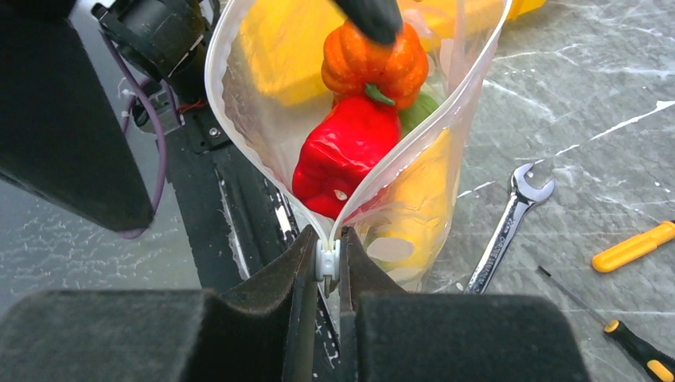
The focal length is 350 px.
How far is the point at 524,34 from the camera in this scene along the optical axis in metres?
0.413

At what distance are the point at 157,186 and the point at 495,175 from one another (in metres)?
0.397

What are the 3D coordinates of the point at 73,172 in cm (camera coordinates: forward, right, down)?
(9.3, -7.4, -0.5)

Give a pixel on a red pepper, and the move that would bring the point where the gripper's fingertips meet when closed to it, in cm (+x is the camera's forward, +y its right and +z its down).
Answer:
(342, 151), offset (6.2, 0.5, -4.2)

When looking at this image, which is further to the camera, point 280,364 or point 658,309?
point 658,309

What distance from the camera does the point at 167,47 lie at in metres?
0.336

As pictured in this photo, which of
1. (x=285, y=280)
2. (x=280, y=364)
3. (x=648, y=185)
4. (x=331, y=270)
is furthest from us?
(x=648, y=185)

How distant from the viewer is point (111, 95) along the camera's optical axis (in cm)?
47.0

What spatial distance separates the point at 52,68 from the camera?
0.103 m

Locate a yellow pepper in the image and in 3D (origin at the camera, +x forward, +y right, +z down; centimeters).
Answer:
[414,191], at (15.5, 3.2, 0.1)

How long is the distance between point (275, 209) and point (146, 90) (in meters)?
0.245

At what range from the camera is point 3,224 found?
44.3cm

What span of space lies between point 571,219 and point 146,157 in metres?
0.496

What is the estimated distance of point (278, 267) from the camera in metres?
0.096

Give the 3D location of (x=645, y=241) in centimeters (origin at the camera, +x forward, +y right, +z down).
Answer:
(32.1, 28.4, 4.9)

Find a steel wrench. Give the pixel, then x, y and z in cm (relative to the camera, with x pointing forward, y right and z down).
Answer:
(510, 227), at (35.3, 17.1, 3.9)

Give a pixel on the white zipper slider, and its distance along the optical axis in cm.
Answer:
(327, 261), 12.0 cm

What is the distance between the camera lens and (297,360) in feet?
0.278

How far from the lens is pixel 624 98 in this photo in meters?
0.376

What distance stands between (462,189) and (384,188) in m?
0.263

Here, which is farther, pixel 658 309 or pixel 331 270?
pixel 658 309

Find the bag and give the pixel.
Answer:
[263,95]
